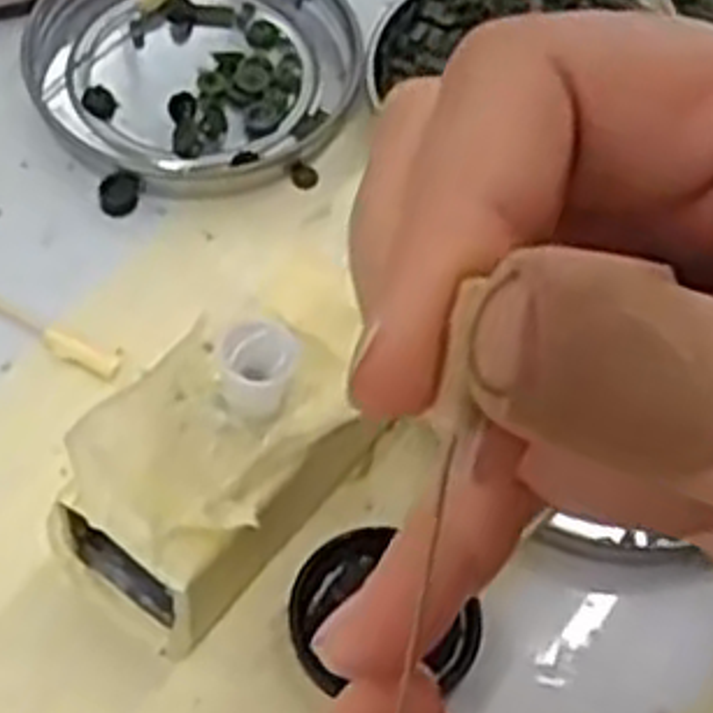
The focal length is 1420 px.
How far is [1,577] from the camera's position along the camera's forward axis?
27.3 centimetres

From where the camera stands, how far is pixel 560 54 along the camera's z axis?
6.19 inches

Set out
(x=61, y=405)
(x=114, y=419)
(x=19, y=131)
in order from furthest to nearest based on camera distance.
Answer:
(x=19, y=131)
(x=61, y=405)
(x=114, y=419)

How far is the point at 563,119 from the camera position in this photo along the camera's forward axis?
0.16 metres

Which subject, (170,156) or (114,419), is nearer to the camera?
(114,419)

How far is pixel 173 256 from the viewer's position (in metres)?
0.32

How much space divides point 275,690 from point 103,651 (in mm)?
34

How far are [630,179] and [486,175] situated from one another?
2.1 cm

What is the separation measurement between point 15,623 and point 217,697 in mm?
42

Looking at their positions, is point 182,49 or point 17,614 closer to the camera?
point 17,614

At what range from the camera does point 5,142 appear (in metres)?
0.33

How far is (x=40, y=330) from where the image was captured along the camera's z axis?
0.30 m

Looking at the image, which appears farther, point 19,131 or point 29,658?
point 19,131

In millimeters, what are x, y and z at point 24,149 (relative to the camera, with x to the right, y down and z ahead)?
(-78, -49, 330)

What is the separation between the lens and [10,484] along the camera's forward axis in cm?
28.4

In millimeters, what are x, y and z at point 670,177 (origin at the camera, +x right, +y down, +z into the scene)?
(35, -20, 163)

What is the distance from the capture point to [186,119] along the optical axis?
0.34 meters

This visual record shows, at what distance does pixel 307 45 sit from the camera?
35.6 cm

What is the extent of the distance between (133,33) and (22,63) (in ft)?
0.10

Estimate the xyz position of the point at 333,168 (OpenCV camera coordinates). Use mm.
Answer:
(-6, -44, 337)

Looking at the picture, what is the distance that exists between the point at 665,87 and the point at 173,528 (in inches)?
4.78

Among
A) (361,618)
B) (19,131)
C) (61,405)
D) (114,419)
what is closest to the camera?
(361,618)

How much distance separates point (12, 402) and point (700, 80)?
177mm
